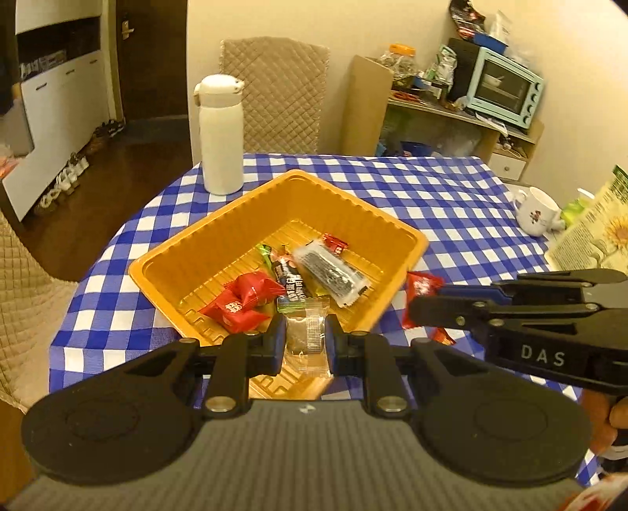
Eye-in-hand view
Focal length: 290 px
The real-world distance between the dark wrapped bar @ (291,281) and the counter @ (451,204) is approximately 385mm.
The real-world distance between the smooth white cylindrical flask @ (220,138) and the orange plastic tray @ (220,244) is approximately 168mm.
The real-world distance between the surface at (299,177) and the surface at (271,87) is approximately 827mm.
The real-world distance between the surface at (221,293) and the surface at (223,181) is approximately 211mm.
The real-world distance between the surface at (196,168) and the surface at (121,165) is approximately 1909mm.
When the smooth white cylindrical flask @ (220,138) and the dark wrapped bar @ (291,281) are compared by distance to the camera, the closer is the dark wrapped bar.
